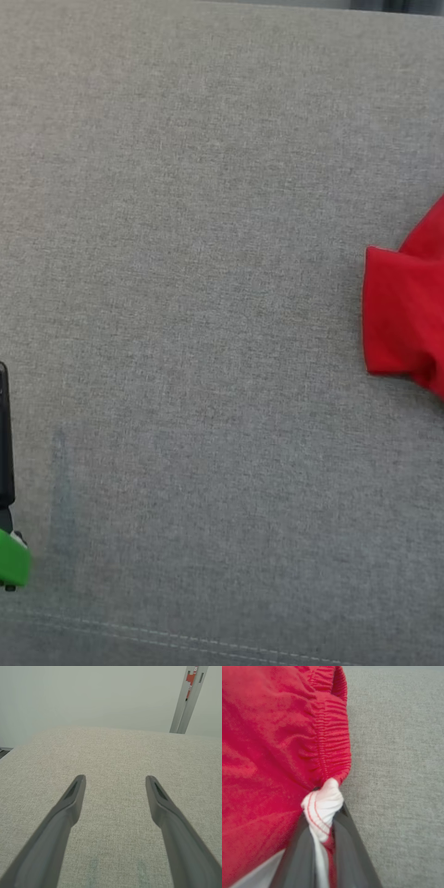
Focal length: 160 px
Along the optical axis, the gathered red waistband at (x=330, y=725) is offset behind point (x=433, y=855) by 2 centimetres.
Point (x=362, y=777) is at a depth of 11 centimetres.
A straight line from the gathered red waistband at (x=330, y=725) to point (x=400, y=843) would be 8 centimetres long.
